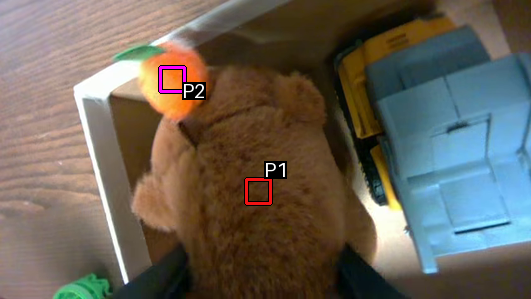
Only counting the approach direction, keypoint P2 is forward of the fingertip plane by 0.012 m.
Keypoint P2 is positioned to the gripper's left.
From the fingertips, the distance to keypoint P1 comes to 0.031 m.
